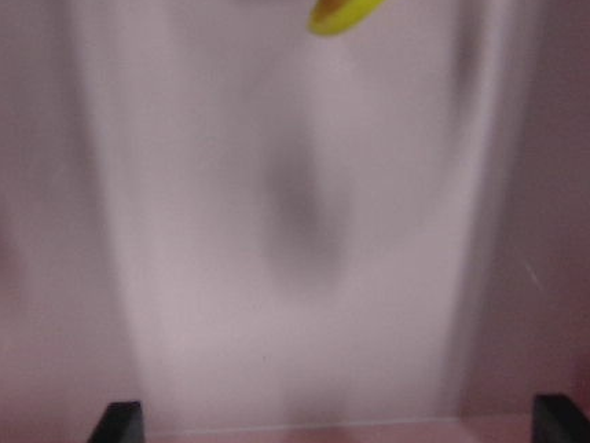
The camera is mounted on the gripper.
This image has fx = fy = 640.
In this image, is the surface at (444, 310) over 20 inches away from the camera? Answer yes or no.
no
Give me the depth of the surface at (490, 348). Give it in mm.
202
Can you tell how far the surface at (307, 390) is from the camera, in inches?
8.2
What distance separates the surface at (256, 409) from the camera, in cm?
21.0
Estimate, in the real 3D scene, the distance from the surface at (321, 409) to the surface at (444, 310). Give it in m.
0.054
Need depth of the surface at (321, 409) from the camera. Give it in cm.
21.2
